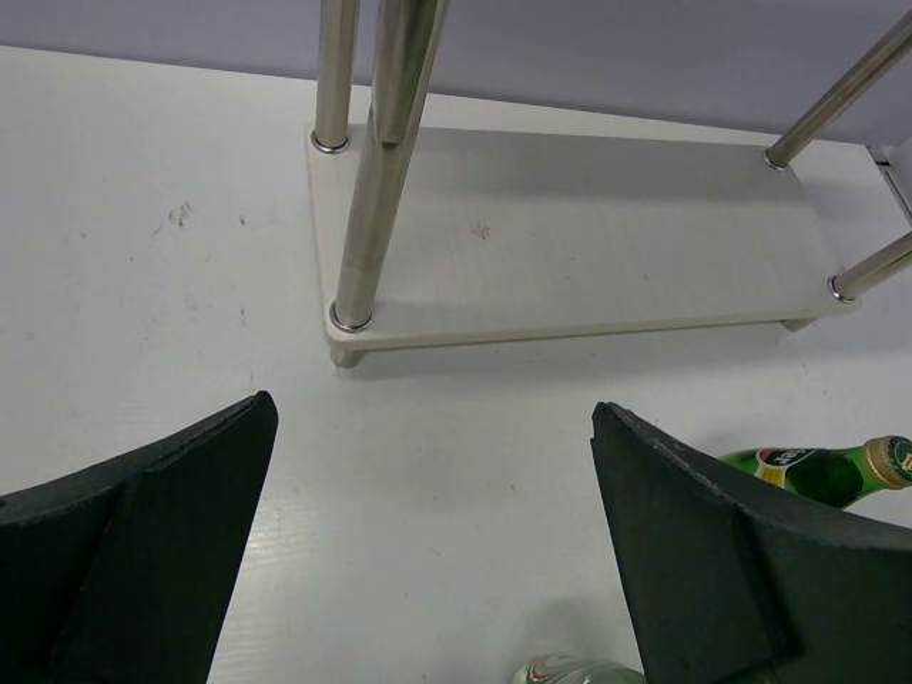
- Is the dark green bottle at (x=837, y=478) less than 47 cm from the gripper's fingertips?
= yes
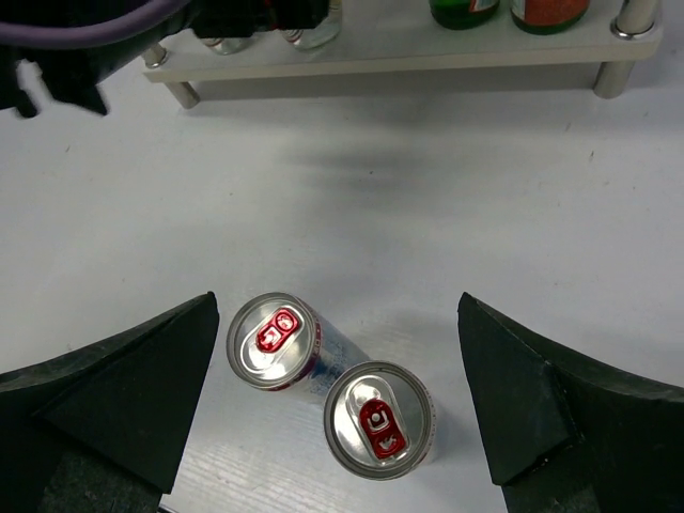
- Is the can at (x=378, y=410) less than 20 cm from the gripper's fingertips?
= yes
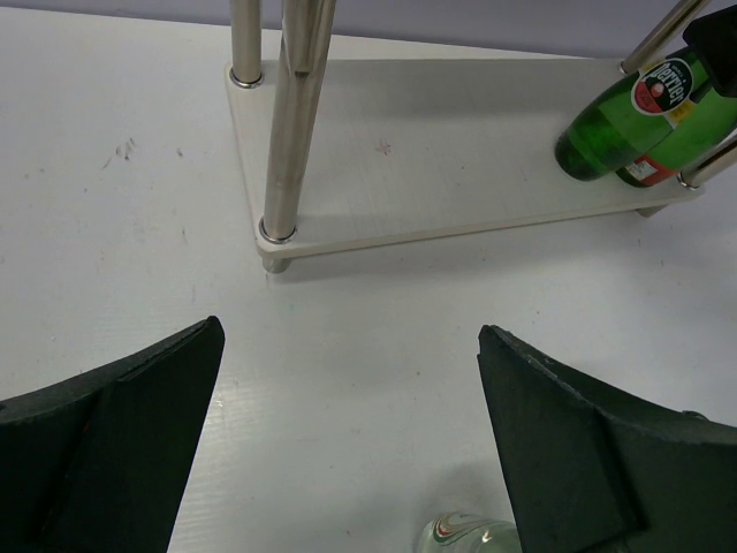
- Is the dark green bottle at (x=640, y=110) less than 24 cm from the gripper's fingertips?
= no
